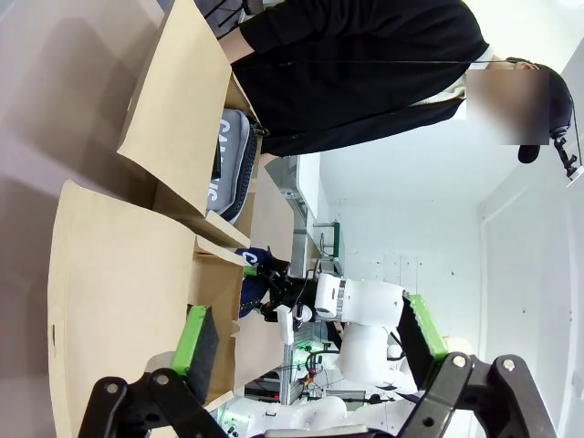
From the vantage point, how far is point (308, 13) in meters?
0.571

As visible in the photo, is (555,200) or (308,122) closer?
(308,122)

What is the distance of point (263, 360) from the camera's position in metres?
0.930

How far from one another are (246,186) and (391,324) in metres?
0.375

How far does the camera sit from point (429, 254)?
343.2 centimetres

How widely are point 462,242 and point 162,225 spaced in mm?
3690

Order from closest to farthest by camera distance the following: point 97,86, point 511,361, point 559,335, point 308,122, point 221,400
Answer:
point 511,361 < point 97,86 < point 221,400 < point 308,122 < point 559,335

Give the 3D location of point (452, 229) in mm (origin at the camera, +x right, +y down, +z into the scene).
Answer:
(1818, 65, 3461)

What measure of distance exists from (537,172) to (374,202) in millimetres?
1923

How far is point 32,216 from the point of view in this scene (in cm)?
24.0

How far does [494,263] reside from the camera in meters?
2.992

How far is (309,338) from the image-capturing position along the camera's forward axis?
8.437 feet

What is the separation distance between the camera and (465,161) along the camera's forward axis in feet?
9.541

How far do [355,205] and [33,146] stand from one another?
3737 mm

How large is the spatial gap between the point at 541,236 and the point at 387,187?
177.1 centimetres

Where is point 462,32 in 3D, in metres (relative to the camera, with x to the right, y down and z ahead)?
(0.374, -0.421, 0.574)

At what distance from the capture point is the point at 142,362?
0.275 m

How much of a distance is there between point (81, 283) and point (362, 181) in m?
3.475

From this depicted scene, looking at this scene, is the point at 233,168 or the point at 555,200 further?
the point at 555,200

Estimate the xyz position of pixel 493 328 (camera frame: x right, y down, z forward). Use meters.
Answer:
(1.998, 1.035, 2.752)

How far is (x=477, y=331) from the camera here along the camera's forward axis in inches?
117.66

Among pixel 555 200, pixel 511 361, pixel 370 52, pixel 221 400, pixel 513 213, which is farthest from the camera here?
pixel 513 213

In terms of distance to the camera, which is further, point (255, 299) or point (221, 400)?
point (255, 299)
